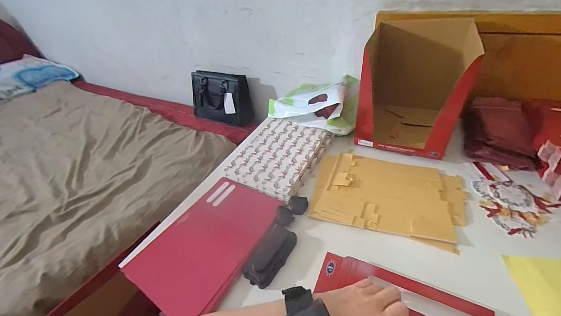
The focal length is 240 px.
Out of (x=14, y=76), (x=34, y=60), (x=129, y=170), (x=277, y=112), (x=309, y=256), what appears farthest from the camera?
(x=34, y=60)

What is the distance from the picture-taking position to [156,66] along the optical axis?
1.24 metres

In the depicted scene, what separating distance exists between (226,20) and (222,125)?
41.0 cm

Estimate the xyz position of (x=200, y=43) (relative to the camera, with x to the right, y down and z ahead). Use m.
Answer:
(-0.348, -0.503, 1.067)

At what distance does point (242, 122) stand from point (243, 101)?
3.44 inches

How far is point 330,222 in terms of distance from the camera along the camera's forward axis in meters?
0.47

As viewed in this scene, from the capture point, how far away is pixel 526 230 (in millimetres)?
429

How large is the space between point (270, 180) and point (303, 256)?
177 mm

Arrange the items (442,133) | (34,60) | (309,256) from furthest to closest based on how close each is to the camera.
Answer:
(34,60)
(442,133)
(309,256)

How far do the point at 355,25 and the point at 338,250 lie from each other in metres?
0.63

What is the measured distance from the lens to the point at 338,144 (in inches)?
25.91

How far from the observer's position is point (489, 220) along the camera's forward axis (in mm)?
448

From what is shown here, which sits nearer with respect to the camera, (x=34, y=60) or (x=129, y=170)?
(x=129, y=170)

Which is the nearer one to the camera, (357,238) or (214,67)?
(357,238)

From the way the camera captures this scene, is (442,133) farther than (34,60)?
No

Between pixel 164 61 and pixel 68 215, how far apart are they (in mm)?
789

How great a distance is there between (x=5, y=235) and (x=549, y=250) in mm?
1234

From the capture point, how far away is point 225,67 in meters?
1.09

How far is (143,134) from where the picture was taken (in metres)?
1.01

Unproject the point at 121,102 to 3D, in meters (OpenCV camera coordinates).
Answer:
(-0.772, -0.268, 1.186)

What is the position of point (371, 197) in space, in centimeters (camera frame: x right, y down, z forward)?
(18.8, 8.1, 50.3)

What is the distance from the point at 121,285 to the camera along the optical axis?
59.6 centimetres

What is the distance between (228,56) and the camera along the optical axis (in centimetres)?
102.6
